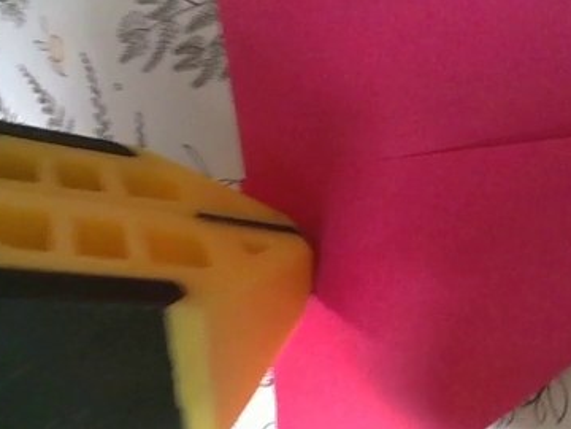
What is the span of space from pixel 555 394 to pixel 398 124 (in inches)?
1.79

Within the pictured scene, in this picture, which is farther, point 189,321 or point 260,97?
point 260,97

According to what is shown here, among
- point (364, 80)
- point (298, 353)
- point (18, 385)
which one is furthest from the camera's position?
point (298, 353)

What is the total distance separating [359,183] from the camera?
104 mm

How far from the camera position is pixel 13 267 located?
0.245ft

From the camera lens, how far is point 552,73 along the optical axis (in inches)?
3.06

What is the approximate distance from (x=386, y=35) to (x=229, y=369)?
5.5 cm

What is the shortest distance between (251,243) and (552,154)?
0.048 m

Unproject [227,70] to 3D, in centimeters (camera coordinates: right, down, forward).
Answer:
(-1.1, -2.8, 12.4)

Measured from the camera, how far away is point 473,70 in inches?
3.36

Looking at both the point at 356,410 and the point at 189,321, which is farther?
the point at 356,410

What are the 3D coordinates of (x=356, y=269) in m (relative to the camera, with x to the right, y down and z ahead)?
(0.012, 0.010, 0.108)

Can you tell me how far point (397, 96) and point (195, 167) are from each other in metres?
0.058

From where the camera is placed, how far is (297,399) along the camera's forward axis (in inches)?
5.05

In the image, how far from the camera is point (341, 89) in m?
0.102

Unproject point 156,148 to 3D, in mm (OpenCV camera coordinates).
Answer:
(-31, -16, 149)

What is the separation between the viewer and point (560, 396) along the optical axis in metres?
0.088

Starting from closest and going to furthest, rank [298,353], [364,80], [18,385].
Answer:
[18,385] → [364,80] → [298,353]

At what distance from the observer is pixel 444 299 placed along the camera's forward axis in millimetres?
95

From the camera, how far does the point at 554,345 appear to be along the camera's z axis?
8.5 cm

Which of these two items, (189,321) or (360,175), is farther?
(360,175)

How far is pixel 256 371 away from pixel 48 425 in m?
0.035

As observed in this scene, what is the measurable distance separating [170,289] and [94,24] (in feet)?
0.324
